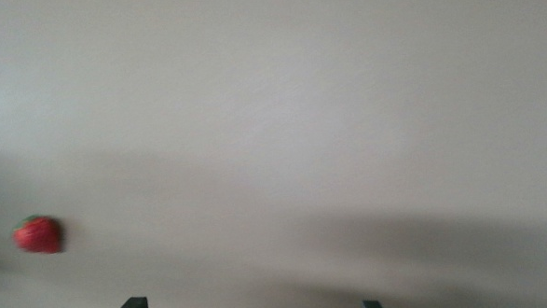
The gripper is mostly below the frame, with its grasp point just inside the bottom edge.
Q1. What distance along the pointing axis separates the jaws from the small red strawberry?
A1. approximately 158 millimetres

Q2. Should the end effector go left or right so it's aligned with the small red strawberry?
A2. left

